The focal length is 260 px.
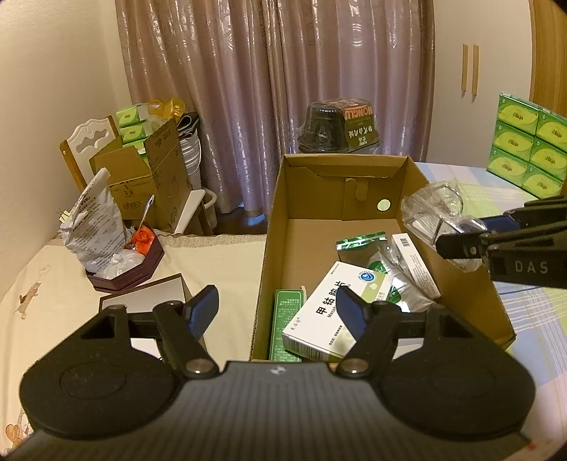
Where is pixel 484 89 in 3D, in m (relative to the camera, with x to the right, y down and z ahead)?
(0.803, -0.529, 0.690)

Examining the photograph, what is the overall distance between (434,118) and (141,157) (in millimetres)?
1471

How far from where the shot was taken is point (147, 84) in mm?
1369

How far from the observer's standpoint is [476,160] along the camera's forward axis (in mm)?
843

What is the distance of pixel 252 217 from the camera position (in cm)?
173.9

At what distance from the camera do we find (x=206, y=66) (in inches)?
50.00

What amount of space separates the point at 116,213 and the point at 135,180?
14.3 centimetres

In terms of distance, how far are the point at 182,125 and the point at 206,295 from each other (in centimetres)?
133.3

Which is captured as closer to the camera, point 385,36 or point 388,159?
point 388,159

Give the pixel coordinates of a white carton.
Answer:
[330, 312]

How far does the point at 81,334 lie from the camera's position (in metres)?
0.06

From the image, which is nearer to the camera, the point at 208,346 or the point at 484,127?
the point at 208,346

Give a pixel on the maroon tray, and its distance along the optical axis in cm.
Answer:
(131,277), 73.2 cm

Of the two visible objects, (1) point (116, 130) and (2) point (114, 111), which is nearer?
(1) point (116, 130)

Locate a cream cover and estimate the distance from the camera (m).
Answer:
(220, 262), 0.809 m

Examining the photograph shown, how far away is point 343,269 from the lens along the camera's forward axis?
0.910ft

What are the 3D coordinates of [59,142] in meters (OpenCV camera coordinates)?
(-1.188, -0.451, 1.006)

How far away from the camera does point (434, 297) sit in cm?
27.5

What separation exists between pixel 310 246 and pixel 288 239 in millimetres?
40

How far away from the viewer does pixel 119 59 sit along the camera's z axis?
4.033 ft
